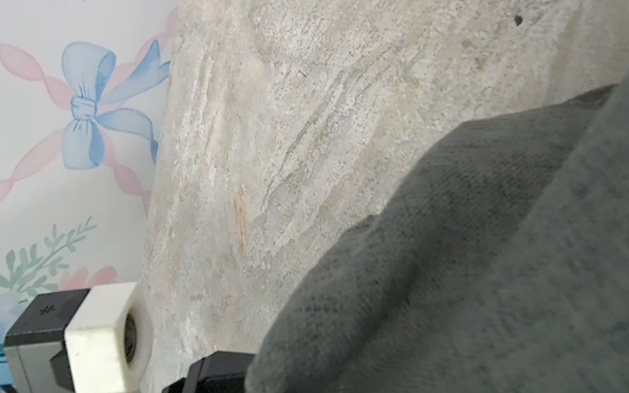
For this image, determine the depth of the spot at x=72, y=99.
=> Approximately 58.5 centimeters.
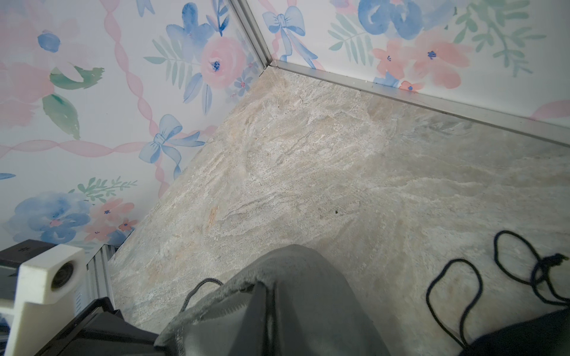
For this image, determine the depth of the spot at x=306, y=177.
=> Approximately 37.3 centimeters.
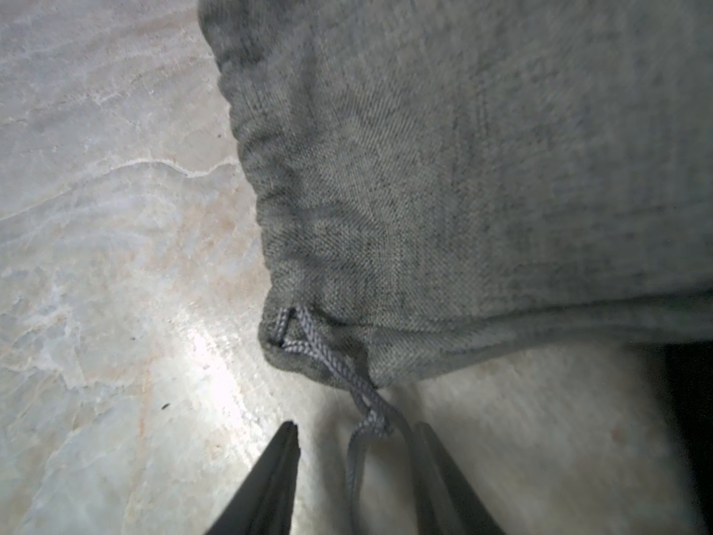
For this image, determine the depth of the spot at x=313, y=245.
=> Approximately 10.1 centimeters.
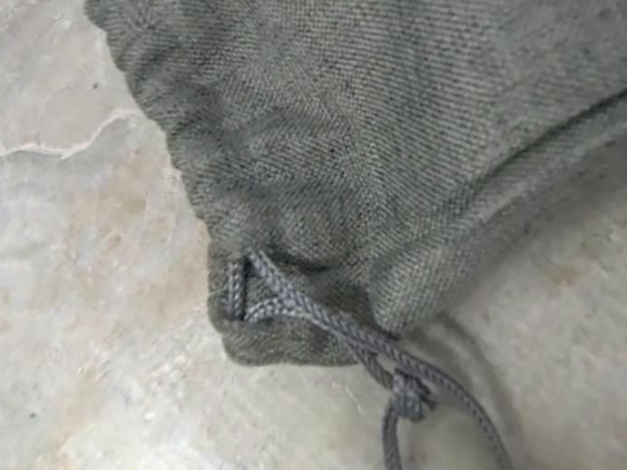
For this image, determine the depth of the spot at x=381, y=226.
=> Approximately 12.3 centimeters.
